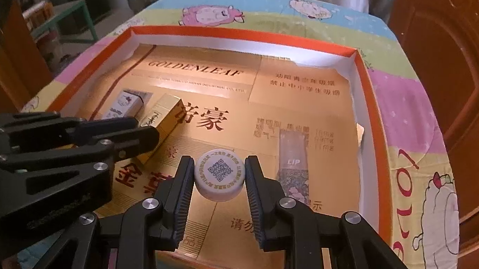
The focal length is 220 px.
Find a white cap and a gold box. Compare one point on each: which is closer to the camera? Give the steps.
White cap: at (220, 170), depth ≈ 11.5 cm
Gold box: at (167, 112), depth ≈ 16.8 cm
Compare the depths: 11.5 < 16.8
Closer to the camera: white cap
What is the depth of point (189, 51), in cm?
26.8
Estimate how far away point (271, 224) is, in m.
0.068
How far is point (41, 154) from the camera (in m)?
0.074
